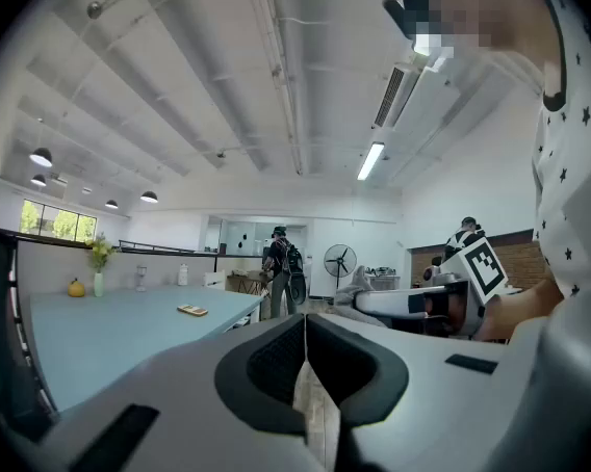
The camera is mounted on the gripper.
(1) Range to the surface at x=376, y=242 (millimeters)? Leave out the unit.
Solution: 3868
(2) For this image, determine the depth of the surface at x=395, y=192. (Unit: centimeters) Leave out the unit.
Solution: 395.4
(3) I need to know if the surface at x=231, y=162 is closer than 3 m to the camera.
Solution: No.
